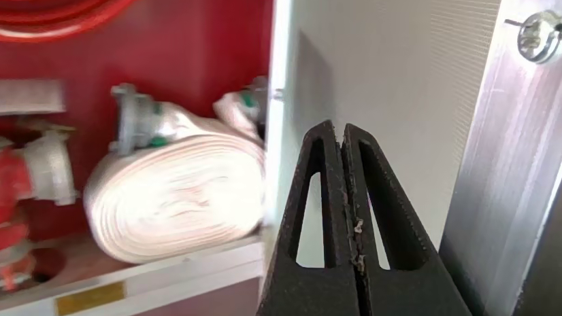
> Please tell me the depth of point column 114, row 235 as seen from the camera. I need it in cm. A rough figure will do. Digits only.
67
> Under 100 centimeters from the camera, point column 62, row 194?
Yes.
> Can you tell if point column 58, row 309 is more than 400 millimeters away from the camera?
Yes.
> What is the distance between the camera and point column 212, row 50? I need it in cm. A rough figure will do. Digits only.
75
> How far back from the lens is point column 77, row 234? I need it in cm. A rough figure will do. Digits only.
77
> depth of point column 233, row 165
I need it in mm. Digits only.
716
